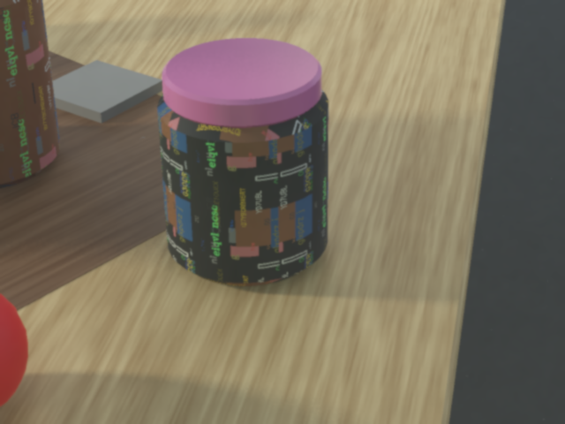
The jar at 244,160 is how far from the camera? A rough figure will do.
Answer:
In this image, the depth of the jar at 244,160 is roughly 58 cm.
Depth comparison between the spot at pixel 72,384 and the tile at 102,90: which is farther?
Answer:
Of the two, the spot at pixel 72,384 and the tile at 102,90, the farther is the tile at 102,90.
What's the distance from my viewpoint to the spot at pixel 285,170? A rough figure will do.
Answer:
Relative to the camera, the spot at pixel 285,170 sits at a depth of 58 cm.
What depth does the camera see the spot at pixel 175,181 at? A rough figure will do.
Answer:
The camera is separated from the spot at pixel 175,181 by 60 cm.
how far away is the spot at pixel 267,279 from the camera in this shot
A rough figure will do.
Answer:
The scene depth at the spot at pixel 267,279 is 61 cm.
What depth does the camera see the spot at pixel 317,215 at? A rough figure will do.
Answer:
The camera sees the spot at pixel 317,215 at a depth of 61 cm.
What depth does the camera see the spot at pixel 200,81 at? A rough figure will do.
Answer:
The distance from the camera to the spot at pixel 200,81 is 58 cm.
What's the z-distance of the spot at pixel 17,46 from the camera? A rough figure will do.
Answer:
The estimated depth of the spot at pixel 17,46 from the camera is 67 cm.
